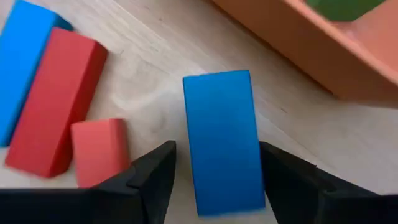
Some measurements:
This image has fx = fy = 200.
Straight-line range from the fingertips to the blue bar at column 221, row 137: 0.023 meters.
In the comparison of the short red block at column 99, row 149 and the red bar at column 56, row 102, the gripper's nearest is the short red block.
